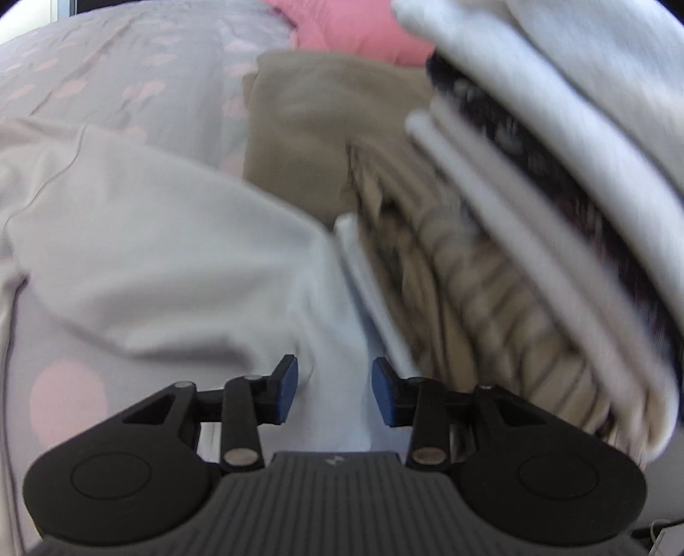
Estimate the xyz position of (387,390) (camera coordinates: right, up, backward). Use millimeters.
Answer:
(16, -32, -97)

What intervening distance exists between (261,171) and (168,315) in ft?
0.471

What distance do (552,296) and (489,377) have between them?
41 millimetres

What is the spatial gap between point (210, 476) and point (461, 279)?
110mm

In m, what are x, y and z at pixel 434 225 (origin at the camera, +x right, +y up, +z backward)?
(0.043, 0.028, -0.135)

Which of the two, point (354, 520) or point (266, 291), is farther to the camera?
point (266, 291)

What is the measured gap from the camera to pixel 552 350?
0.096 metres

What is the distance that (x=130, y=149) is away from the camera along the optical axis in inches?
11.24

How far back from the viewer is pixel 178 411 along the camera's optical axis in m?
0.070

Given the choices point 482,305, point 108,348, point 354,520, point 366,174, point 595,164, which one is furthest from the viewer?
point 108,348

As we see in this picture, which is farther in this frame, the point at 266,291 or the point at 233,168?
the point at 233,168

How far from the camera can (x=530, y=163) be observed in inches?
4.28

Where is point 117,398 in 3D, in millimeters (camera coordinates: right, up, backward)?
(-151, -76, -172)

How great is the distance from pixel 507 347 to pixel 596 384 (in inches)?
1.65

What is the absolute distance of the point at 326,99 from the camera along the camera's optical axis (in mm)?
313

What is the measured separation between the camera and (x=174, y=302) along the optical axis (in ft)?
0.729

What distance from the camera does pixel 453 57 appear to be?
0.099 meters

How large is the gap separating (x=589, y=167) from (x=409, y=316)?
11.7 cm

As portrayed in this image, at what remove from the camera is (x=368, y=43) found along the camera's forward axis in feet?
1.481

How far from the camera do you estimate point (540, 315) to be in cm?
10.7

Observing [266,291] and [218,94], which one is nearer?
[266,291]

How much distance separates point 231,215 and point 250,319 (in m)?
0.106

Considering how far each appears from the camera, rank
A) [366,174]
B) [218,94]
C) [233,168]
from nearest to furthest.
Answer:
[366,174] → [233,168] → [218,94]
